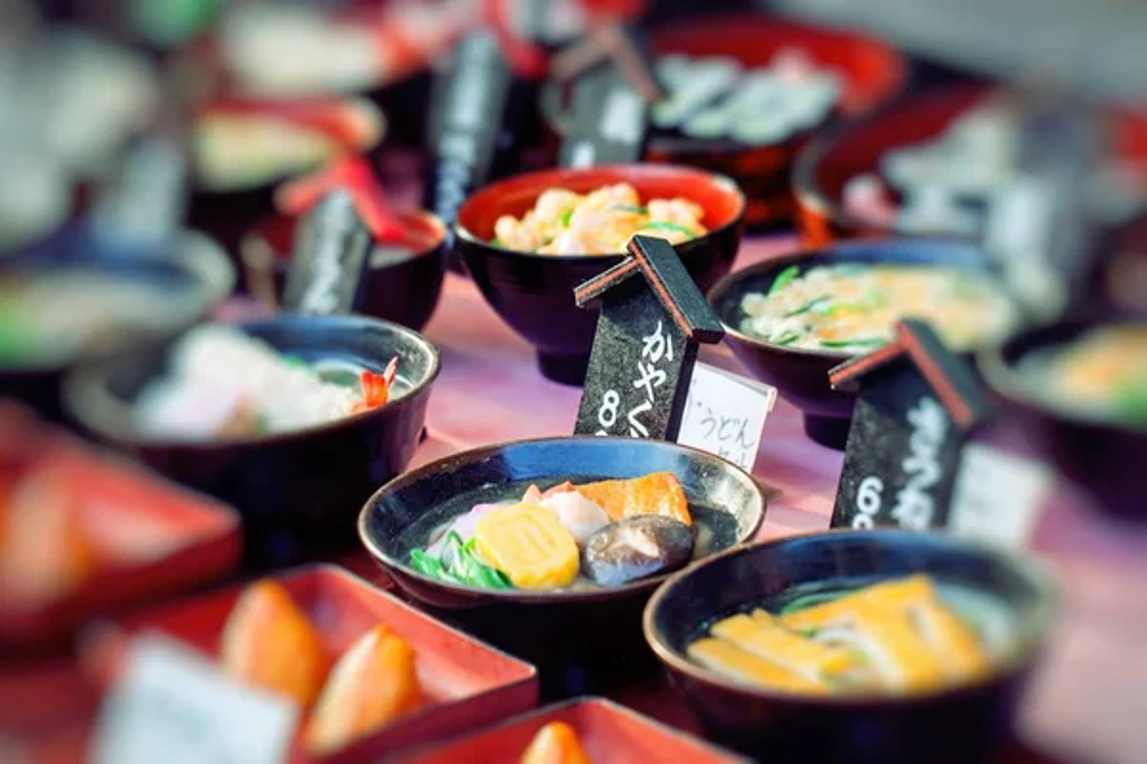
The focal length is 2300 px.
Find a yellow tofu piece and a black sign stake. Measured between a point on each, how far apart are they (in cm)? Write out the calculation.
Yellow tofu piece: at (863, 604), depth: about 91.0 cm
Black sign stake: at (905, 432), depth: about 94.8 cm
Offset in the image plane: about 7.1 cm
Depth offset = 94.8 - 91.0 = 3.8 cm
Straight-line distance = sqrt(offset in the image plane^2 + depth offset^2) = sqrt(7.1^2 + 3.8^2) = 8.1 cm
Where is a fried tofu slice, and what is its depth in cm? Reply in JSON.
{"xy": [750, 667], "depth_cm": 90.7}
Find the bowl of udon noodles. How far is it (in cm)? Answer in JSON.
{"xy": [559, 545], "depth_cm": 101.1}
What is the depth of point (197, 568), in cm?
96.2
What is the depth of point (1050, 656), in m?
0.837
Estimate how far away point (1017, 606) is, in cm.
85.4
